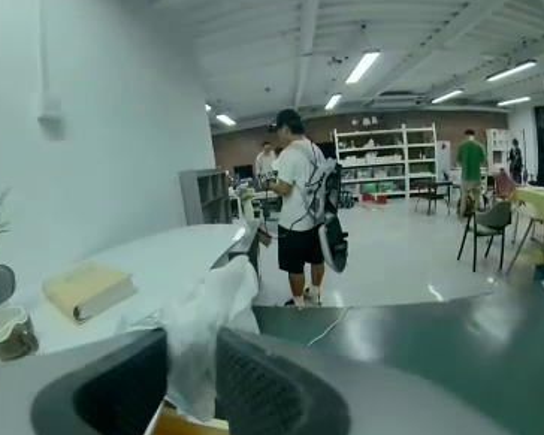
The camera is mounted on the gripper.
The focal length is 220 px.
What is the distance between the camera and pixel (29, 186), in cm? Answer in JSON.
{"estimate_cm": 42.2}
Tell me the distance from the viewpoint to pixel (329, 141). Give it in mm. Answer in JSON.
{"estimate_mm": 5428}
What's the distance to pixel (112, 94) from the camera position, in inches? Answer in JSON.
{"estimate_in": 32.5}
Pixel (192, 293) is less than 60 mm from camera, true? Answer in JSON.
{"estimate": false}
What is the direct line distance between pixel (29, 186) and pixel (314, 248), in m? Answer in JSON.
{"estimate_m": 1.730}
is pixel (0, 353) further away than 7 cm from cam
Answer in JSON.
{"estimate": true}
